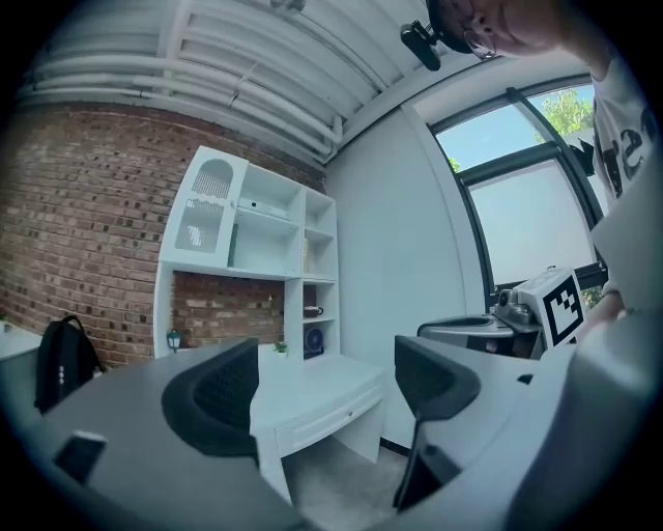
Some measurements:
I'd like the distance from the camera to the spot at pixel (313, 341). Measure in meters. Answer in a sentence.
From the look of it, the spot at pixel (313, 341) is 0.947m from the camera.
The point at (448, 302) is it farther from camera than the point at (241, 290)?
No.
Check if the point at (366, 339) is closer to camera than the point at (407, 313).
No.
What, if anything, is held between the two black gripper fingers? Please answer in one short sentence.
The gripper is not holding anything.
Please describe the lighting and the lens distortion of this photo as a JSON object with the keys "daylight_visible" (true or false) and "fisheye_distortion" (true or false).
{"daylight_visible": true, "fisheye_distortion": true}
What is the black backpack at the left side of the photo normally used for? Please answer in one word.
Carrying
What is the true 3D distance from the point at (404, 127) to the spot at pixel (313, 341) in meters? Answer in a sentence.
As the crow flies, the point at (404, 127) to the spot at pixel (313, 341) is 1.883m.
